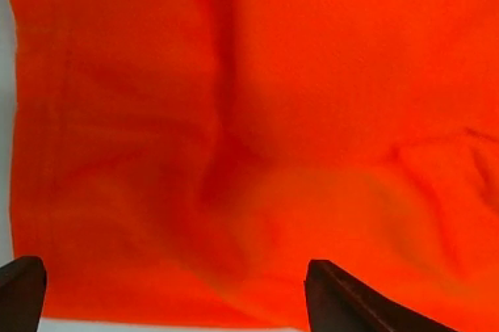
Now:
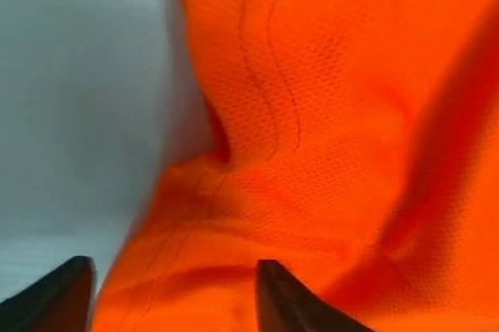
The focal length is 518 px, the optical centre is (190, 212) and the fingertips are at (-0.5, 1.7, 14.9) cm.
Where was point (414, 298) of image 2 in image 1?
[257, 163]
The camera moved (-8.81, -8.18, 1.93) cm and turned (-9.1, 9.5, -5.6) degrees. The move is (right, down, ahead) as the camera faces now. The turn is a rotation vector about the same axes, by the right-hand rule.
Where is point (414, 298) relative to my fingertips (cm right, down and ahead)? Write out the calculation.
Same point in image 1: (257, 163)
Lens distortion: small
Without the rotation = (257, 163) rotated by (9.1, -9.5, 5.6) degrees = (180, 81)
Disparity in x = 180 - 414 = -234 px
Pixels from centre = 180 - 190 = -10 px
Depth = (focal length * move right - pixels from centre * move ahead) / disparity = (518 * (-8.81) - (-10) * 1.93) / (-234) = (-4563.58 - (-19.3)) / (-234) = -4544.28 / (-234) = 19.4 cm
Right of the camera = (x - centre x) * depth / focal length = (414 - 190) * 19.4 / 518 = 8.4 cm
Down from the camera = (y - centre y) * depth / focal length = (298 - 212) * 19.4 / 518 = 3.2 cm
Offset = (right, down, depth) - fingertips = (8.4, 3.2, 19.4) - (-0.5, 1.7, 14.9) = (8.9, 1.5, 4.5) cm
Between the fingers? no
